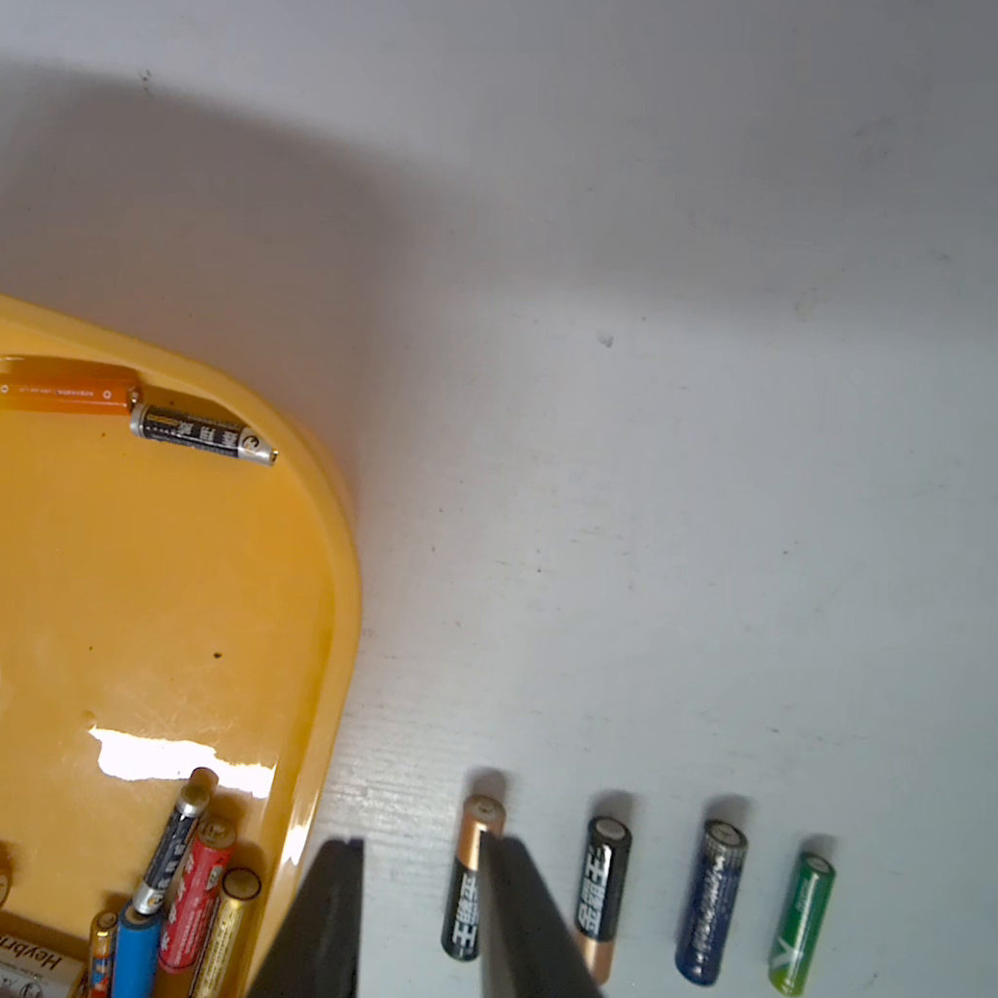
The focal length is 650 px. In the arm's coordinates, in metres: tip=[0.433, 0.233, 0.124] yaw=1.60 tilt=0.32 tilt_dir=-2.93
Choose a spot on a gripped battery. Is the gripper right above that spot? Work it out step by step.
Gripped battery: pixel (484, 817)
Going straight down, the gripper lands at: (434, 620)
Gap right in the picture: about 0.016 m
Gap up in the picture: about -0.058 m
Picture right, in the arm's axes = (cos(yaw), sin(yaw)) = (cos(1.60), sin(1.60)) = (-0.029, 1.000)
Picture up, in the arm's axes = (-sin(yaw), cos(yaw)) = (-1.000, -0.029)
Move = gap right * picture right + gap up * picture up = 0.016 * (-0.029, 1.000) + (-0.058) * (-1.000, -0.029) = (0.058, 0.018) m
Goal = tip + move = (0.433, 0.233) + (0.058, 0.018) = (0.491, 0.251) m
Distance to move = sqrt(0.058^2 + 0.018^2) = 0.061 m
Lined up (within 0.02 m)? 0.061 >= 0.02, so no
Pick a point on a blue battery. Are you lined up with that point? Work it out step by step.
Blue battery: pixel (138, 937)
Going straight down, the gripper lands at: (434, 620)
Gap right in the picture: about -0.097 m
Gap up in the picture: about -0.100 m
Picture right, in the arm's axes = (cos(yaw), sin(yaw)) = (cos(1.60), sin(1.60)) = (-0.029, 1.000)
Picture up, in the arm's axes = (-sin(yaw), cos(yaw)) = (-1.000, -0.029)
Move = gap right * picture right + gap up * picture up = -0.097 * (-0.029, 1.000) + (-0.100) * (-1.000, -0.029) = (0.103, -0.094) m
Goal = tip + move = (0.433, 0.233) + (0.103, -0.094) = (0.536, 0.139) m
Distance to move = sqrt(0.103^2 + (-0.094)^2) = 0.139 m
Lined up (within 0.02 m)? 0.139 >= 0.02, so no
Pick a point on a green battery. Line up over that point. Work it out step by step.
Green battery: pixel (799, 934)
Going straight down, the gripper lands at: (434, 620)
Gap right in the picture: about 0.117 m
Gap up in the picture: about -0.093 m
Picture right, in the arm's axes = (cos(yaw), sin(yaw)) = (cos(1.60), sin(1.60)) = (-0.029, 1.000)
Picture up, in the arm's axes = (-sin(yaw), cos(yaw)) = (-1.000, -0.029)
Move = gap right * picture right + gap up * picture up = 0.117 * (-0.029, 1.000) + (-0.093) * (-1.000, -0.029) = (0.090, 0.120) m
Goal = tip + move = (0.433, 0.233) + (0.090, 0.120) = (0.523, 0.353) m
Distance to move = sqrt(0.090^2 + 0.120^2) = 0.150 m
Lined up already (within 0.02 m)? 0.150 >= 0.02, so no
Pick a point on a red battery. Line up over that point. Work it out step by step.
Red battery: pixel (195, 889)
Going straight down, the gripper lands at: (434, 620)
Gap right in the picture: about -0.076 m
Gap up in the picture: about -0.084 m
Picture right, in the arm's axes = (cos(yaw), sin(yaw)) = (cos(1.60), sin(1.60)) = (-0.029, 1.000)
Picture up, in the arm's axes = (-sin(yaw), cos(yaw)) = (-1.000, -0.029)
Move = gap right * picture right + gap up * picture up = -0.076 * (-0.029, 1.000) + (-0.084) * (-1.000, -0.029) = (0.086, -0.074) m
Goal = tip + move = (0.433, 0.233) + (0.086, -0.074) = (0.519, 0.159) m
Distance to move = sqrt(0.086^2 + (-0.074)^2) = 0.113 m
Lined up already (within 0.02 m)? 0.113 >= 0.02, so no
